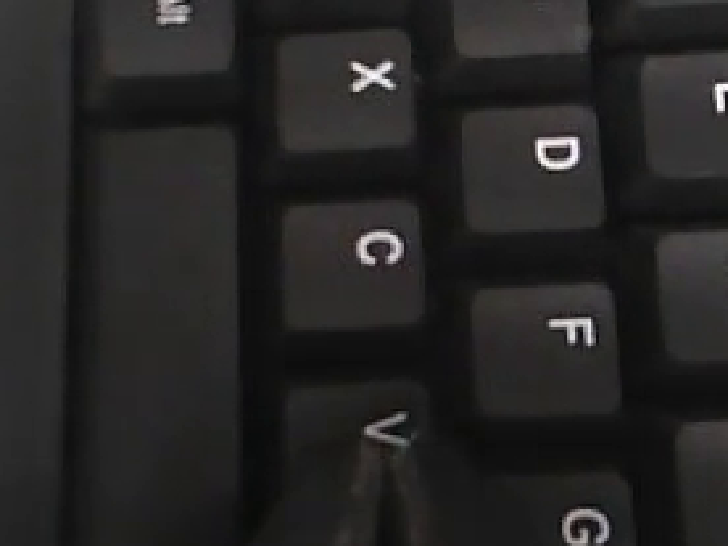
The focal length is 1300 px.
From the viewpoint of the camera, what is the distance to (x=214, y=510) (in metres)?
0.130

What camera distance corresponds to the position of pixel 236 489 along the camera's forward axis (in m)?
0.130

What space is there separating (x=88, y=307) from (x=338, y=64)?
37 mm

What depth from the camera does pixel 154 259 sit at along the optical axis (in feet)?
0.448

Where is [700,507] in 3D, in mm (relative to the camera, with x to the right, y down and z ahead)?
(32, 23, 126)

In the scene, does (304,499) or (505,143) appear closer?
(304,499)

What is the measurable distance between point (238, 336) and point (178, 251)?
0.037ft

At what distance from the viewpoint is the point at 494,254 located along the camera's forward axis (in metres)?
0.134

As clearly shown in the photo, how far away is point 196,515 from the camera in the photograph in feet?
0.426

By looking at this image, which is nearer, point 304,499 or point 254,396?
point 304,499

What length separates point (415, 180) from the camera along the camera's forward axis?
0.137 metres

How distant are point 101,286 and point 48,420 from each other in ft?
0.049

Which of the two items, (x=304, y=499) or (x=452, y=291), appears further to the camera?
(x=452, y=291)

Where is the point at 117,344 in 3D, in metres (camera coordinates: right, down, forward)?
(-0.026, 0.007, 0.135)

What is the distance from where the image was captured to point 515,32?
13.9 centimetres

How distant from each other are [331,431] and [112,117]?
0.139 ft

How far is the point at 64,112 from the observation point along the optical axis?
143 mm

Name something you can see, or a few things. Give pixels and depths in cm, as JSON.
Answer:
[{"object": "keyboard", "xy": [30, 183], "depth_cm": 14.2}]
